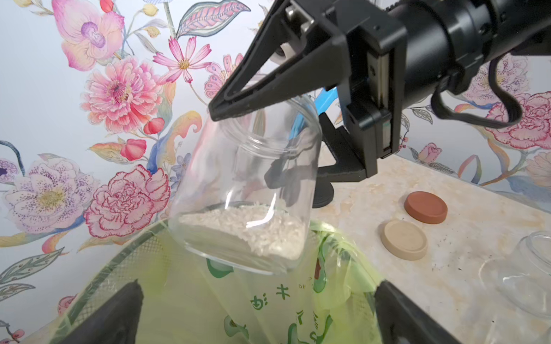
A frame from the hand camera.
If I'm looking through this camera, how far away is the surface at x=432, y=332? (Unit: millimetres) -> 74 millimetres
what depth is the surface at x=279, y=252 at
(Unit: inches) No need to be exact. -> 5 inches
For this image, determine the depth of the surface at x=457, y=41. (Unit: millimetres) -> 121 millimetres
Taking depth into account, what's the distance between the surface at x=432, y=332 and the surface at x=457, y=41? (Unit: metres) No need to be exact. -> 0.12 metres
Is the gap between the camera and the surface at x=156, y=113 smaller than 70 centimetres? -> yes
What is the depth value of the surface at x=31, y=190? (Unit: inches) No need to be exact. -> 13 inches
